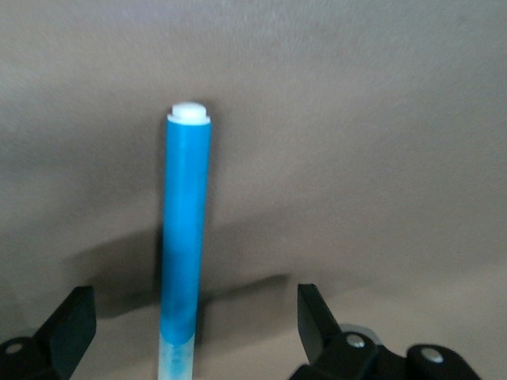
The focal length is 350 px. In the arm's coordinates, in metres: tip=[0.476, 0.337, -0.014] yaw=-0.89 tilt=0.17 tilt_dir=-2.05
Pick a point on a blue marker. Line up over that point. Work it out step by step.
Blue marker: at (187, 121)
Where the gripper would land: (196, 291)
Offset right in the image: about -0.001 m
Offset up in the image: about 0.084 m
Image right, in the arm's axes = (cos(yaw), sin(yaw)) = (cos(-0.89), sin(-0.89)) = (0.629, -0.777)
Image up, in the arm's axes = (-sin(yaw), cos(yaw)) = (0.777, 0.629)
Move = offset right * image right + offset up * image up = -0.001 * (0.629, -0.777) + 0.084 * (0.777, 0.629) = (0.065, 0.054) m
Goal = tip + move = (0.476, 0.337) + (0.065, 0.054) = (0.541, 0.391) m
Length of the move = sqrt(0.065^2 + 0.054^2) = 0.085 m
Lined up before the move (within 0.02 m)? 0.085 >= 0.02, so no
